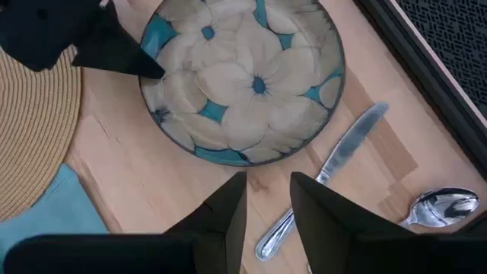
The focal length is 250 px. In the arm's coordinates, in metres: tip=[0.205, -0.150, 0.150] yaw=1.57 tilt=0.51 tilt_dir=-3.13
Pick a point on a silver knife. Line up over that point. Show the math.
Silver knife: at (335, 160)
Spot straight below the gripper: (256, 178)
Error right in the image ~ 0.086 m
Error up in the image ~ 0.020 m
Image right, in the arm's axes = (cos(yaw), sin(yaw)) = (cos(1.57), sin(1.57)) = (0.001, 1.000)
Image up, in the arm's axes = (-sin(yaw), cos(yaw)) = (-1.000, 0.001)
Move = error right * image right + error up * image up = 0.086 * (0.001, 1.000) + 0.020 * (-1.000, 0.001) = (-0.020, 0.086) m
Goal = tip + move = (0.205, -0.150) + (-0.020, 0.086) = (0.185, -0.064) m
Length of the move = sqrt((-0.020)**2 + 0.086**2) = 0.088 m
Lined up before the move (within 0.02 m)? 0.088 >= 0.02, so no
